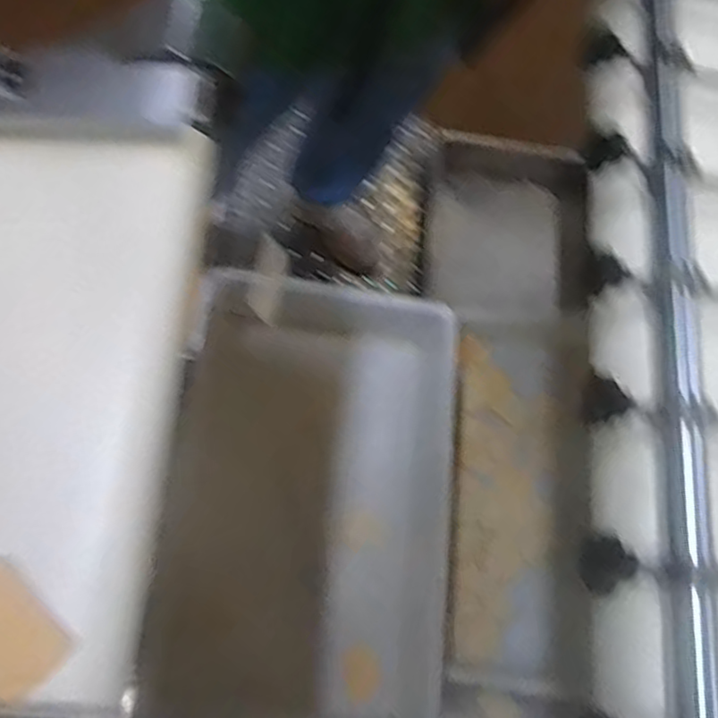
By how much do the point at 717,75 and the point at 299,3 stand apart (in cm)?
42.1

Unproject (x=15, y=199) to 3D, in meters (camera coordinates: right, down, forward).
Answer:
(-0.271, -0.125, 0.518)

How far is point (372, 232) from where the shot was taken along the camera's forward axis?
1490 millimetres

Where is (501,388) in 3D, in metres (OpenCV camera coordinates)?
(0.280, 0.057, 1.358)

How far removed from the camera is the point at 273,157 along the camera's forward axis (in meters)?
1.385

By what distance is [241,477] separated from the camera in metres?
1.154

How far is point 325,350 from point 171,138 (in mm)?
655

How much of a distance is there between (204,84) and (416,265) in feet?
3.190

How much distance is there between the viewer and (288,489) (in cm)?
115.9

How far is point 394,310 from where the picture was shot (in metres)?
1.121

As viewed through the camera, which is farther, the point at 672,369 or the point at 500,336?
the point at 500,336

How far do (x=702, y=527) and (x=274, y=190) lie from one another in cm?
118.5

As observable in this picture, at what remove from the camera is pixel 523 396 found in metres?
1.338

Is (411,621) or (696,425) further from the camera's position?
(411,621)

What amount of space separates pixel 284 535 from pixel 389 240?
68.2cm

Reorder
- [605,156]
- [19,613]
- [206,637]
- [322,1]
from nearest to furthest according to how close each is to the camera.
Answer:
[19,613], [605,156], [322,1], [206,637]

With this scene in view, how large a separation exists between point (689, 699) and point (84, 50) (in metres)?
0.617

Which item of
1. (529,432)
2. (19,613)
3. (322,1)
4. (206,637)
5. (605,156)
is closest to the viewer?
(19,613)

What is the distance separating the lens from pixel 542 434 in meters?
1.317

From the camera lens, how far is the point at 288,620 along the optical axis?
1.137m

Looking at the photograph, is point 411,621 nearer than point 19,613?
No

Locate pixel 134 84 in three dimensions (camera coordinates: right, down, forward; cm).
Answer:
(-18.2, -22.3, 53.3)

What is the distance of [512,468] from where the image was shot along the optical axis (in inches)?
52.66
